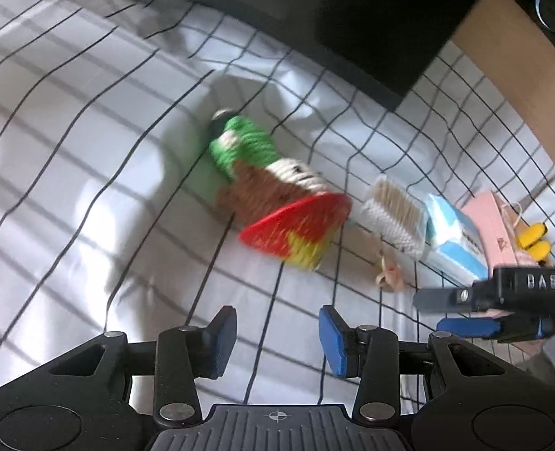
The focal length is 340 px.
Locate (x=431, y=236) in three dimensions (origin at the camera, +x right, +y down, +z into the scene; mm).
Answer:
(170, 11, 349)

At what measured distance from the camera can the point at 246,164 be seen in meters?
0.22

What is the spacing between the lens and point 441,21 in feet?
0.76

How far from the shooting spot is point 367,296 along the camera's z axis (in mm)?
260

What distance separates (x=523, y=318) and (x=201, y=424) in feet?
0.84

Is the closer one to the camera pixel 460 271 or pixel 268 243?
pixel 268 243

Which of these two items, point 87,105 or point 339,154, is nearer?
point 87,105

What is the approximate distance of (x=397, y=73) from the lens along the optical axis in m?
0.27

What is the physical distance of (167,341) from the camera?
3.51 inches

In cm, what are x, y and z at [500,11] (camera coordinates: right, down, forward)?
(28.2, -27.6, 29.5)

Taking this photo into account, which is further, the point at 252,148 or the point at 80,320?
the point at 252,148

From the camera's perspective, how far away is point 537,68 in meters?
0.32

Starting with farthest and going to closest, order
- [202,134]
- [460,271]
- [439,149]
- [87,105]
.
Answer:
[439,149]
[460,271]
[202,134]
[87,105]

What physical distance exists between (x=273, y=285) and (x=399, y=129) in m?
0.26

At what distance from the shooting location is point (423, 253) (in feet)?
1.09

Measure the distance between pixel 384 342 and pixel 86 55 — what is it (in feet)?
0.85

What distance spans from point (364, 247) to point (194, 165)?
161 mm

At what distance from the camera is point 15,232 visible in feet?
0.49

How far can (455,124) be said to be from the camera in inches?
15.38

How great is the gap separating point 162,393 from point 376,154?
36.1 centimetres

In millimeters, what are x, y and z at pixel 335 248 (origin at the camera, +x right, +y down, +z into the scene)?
(48, 19, 276)

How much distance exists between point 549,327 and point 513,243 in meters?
0.22

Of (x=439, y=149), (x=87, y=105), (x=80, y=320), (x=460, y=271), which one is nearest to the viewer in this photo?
(x=80, y=320)
